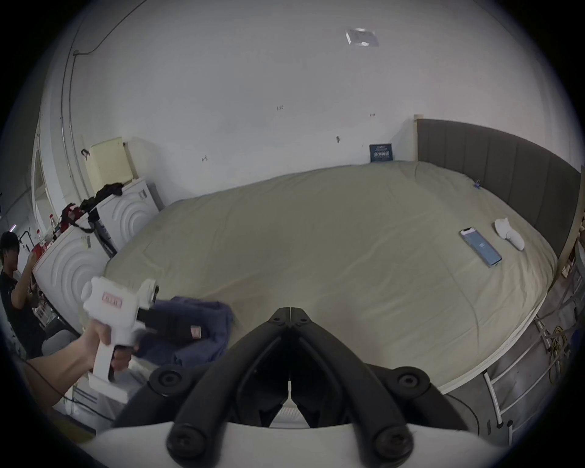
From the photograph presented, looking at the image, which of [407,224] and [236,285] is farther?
[407,224]

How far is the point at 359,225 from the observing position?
44.7cm

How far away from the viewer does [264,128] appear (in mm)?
991

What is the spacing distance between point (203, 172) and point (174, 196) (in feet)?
1.292

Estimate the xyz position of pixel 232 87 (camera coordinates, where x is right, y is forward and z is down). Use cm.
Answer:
(-40.1, 82.9, -97.0)

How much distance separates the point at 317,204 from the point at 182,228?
1.997 feet

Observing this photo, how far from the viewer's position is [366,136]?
0.979 meters

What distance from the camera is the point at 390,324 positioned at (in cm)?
22.1

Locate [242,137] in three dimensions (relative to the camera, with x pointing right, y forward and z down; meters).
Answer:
(-0.343, 1.026, -0.657)

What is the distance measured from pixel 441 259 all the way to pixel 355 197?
1.229 ft

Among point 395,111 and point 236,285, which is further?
point 395,111

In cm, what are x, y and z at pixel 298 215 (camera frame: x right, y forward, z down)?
(1.8, 56.6, -6.3)

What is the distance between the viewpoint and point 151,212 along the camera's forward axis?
1126 millimetres

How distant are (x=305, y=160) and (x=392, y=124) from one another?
683 mm

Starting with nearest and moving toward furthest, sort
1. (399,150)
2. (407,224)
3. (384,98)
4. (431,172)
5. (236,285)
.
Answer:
(236,285) < (407,224) < (431,172) < (384,98) < (399,150)

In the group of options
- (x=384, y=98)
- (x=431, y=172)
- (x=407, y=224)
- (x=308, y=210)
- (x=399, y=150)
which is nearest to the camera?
(x=407, y=224)

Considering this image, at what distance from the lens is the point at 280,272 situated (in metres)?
0.370

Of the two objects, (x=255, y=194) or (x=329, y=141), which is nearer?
(x=255, y=194)

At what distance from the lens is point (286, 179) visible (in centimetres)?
97.4

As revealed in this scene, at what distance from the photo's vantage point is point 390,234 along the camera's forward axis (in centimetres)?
39.1

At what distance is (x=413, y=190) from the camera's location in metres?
0.544

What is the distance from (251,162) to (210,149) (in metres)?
0.331

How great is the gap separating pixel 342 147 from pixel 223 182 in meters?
0.898
